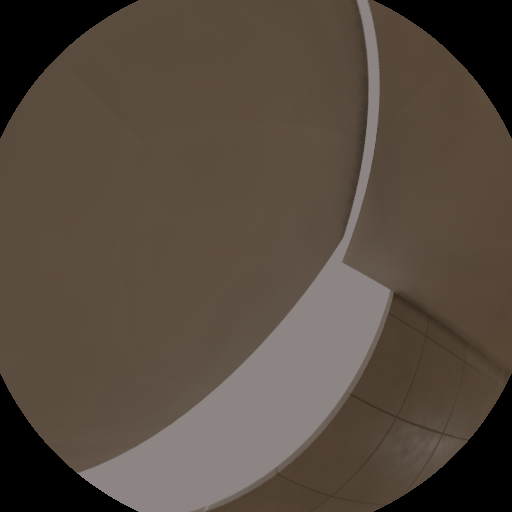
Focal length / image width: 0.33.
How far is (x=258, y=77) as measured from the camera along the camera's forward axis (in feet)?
0.25

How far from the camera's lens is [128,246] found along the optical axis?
0.263 ft

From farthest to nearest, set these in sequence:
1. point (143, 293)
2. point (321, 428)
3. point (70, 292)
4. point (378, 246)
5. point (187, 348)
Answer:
1. point (378, 246)
2. point (321, 428)
3. point (187, 348)
4. point (143, 293)
5. point (70, 292)

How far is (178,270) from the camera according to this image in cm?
11.9

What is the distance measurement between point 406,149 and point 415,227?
0.21m

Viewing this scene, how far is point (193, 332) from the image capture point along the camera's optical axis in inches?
6.60

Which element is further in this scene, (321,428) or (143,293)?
(321,428)

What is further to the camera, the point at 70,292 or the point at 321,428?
the point at 321,428

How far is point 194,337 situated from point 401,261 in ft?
1.94

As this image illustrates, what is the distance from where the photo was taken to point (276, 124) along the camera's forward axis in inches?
4.65

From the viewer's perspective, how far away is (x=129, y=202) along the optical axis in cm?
7.0

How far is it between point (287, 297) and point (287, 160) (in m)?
0.31

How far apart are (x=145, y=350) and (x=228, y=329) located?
0.13m

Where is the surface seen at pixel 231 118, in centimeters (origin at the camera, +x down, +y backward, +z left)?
(-9.3, -8.8, 1.7)

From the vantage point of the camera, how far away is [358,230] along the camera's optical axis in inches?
18.72

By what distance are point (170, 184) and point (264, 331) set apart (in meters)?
0.39

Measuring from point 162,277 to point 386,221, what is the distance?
1.760ft

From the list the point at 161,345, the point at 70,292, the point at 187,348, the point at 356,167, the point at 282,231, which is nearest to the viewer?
the point at 70,292

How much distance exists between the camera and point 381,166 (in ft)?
1.00

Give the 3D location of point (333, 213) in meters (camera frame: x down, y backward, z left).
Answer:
(-0.105, -0.381, -0.192)

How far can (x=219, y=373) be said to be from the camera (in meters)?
0.30

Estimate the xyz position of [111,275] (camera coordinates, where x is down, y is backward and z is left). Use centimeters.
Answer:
(1.2, -7.7, 8.8)
